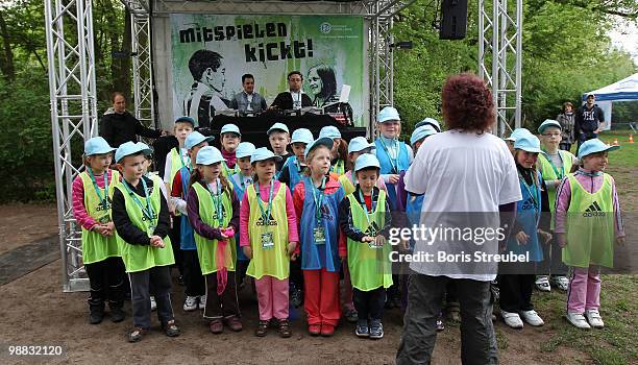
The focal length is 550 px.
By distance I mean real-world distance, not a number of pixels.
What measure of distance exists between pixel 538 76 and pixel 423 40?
620cm

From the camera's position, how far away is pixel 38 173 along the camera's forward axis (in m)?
12.1

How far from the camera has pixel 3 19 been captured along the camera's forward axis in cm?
1373

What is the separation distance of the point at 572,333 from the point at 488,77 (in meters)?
3.75

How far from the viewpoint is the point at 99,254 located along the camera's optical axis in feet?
14.9

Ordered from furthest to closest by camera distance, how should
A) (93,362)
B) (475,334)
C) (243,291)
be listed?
(243,291) > (93,362) > (475,334)

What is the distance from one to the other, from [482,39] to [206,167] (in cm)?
444

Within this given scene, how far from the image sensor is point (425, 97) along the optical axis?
15711mm

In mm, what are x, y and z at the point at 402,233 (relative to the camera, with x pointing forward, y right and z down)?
(3736, 573, 345)

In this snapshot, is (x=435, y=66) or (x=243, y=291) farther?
(x=435, y=66)

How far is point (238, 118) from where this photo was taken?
25.2ft

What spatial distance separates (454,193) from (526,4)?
46.2 feet

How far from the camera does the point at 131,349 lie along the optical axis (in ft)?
13.3

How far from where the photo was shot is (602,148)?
4.12 metres

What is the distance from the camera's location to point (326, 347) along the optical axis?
13.1ft

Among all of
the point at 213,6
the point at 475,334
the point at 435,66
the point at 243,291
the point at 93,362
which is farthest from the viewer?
the point at 435,66

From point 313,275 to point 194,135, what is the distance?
1678 millimetres

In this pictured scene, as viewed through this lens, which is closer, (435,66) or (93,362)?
(93,362)

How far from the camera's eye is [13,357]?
3.99 m

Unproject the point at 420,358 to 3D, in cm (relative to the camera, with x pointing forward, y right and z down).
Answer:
(280, 52, 90)

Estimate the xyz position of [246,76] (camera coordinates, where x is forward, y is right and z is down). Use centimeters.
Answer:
(947, -125, -183)

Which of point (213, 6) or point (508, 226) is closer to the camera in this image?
point (508, 226)

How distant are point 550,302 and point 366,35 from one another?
26.2 feet
